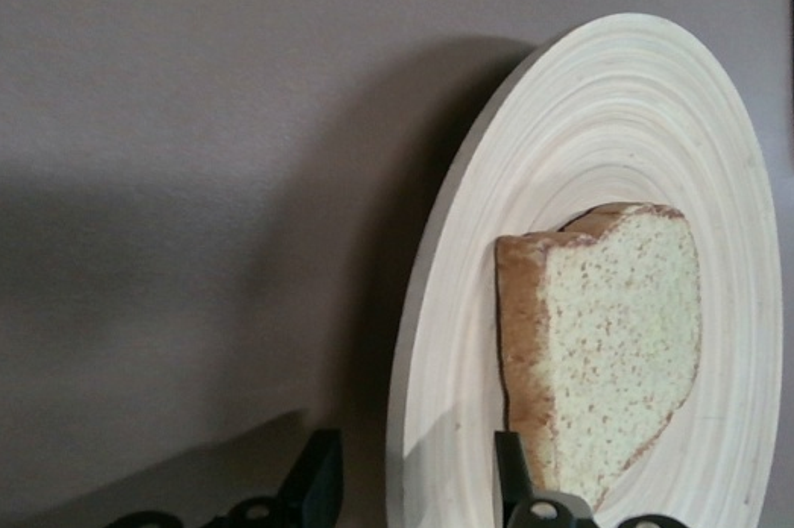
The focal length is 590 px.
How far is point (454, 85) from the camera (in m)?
0.220
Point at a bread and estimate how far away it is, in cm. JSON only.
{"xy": [615, 340], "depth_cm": 23.9}
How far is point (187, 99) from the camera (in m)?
0.150
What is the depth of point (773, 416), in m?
0.359
